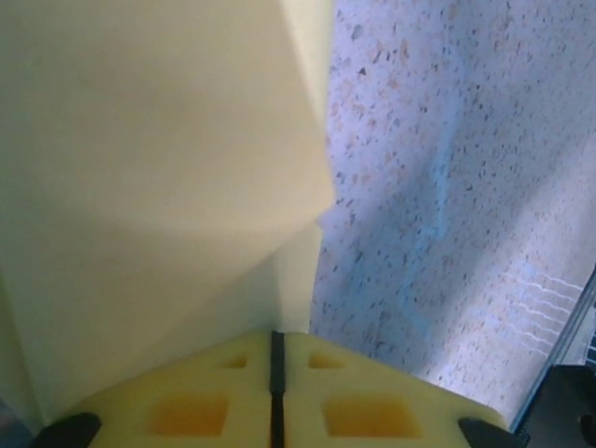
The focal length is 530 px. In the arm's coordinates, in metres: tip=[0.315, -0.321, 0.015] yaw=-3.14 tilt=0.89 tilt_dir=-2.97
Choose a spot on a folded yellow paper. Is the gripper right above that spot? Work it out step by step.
Folded yellow paper: pixel (110, 85)
Spot straight below the gripper: (258, 348)
Gap right in the image: about -0.025 m
Gap up in the image: about 0.052 m
Image right, in the arm's axes = (cos(yaw), sin(yaw)) = (cos(-3.14), sin(-3.14)) = (-1.000, -0.002)
Image up, in the arm's axes = (-sin(yaw), cos(yaw)) = (0.002, -1.000)
Move = gap right * image right + gap up * image up = -0.025 * (-1.000, -0.002) + 0.052 * (0.002, -1.000) = (0.025, -0.052) m
Target = tip + move = (0.315, -0.321) + (0.025, -0.052) = (0.340, -0.373) m
Length of the move = sqrt(0.025^2 + (-0.052)^2) = 0.058 m
Lined up (within 0.02 m)? 0.058 >= 0.02, so no
